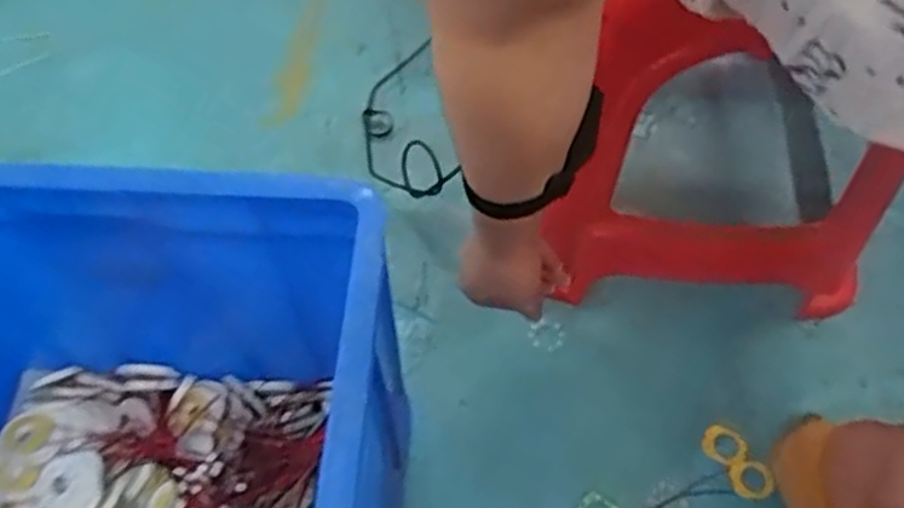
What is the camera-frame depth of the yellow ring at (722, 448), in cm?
76.6
